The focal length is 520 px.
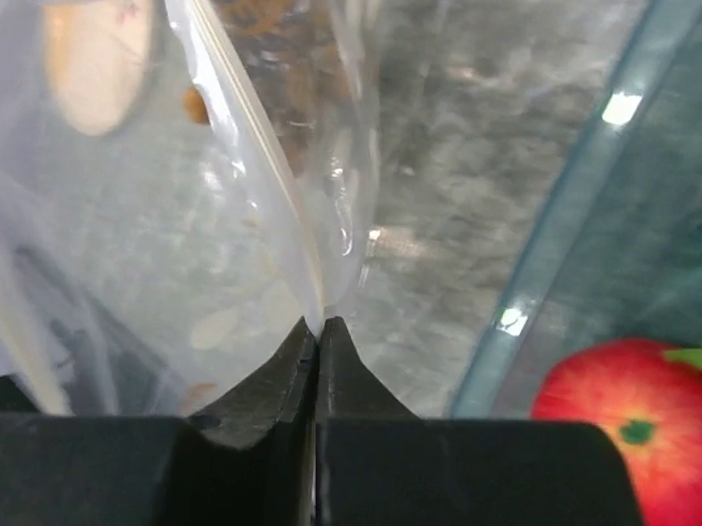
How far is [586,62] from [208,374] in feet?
1.207

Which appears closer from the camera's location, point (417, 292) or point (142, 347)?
point (417, 292)

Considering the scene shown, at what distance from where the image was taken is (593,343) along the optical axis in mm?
250

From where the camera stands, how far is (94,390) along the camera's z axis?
0.526 metres

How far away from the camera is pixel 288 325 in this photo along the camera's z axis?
38.0 centimetres

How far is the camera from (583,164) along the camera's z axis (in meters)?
0.244

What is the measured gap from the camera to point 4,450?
0.032 m

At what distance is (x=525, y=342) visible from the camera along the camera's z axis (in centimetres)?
27.0

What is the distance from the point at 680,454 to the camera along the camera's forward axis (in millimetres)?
165

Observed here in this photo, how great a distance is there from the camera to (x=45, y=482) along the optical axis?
3.1 cm

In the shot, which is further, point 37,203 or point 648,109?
point 37,203

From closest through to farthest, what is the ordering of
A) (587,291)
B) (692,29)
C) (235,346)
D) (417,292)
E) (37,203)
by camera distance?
1. (692,29)
2. (587,291)
3. (417,292)
4. (235,346)
5. (37,203)

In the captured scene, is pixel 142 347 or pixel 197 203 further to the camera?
pixel 142 347

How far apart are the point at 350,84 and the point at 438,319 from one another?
148 millimetres

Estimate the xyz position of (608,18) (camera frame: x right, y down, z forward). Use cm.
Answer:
(11.5, -10.9, 23.0)

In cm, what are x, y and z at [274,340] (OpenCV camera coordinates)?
(-5.9, 5.9, 39.1)

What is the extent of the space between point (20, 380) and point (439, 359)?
15.04 inches

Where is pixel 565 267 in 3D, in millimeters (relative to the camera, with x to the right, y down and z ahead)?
(105, 2, 254)

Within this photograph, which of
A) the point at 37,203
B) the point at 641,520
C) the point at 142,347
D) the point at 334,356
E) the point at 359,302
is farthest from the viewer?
the point at 37,203

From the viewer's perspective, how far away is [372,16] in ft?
0.997

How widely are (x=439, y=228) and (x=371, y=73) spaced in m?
0.103

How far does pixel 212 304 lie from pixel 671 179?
33.9 centimetres

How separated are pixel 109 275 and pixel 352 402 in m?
0.523
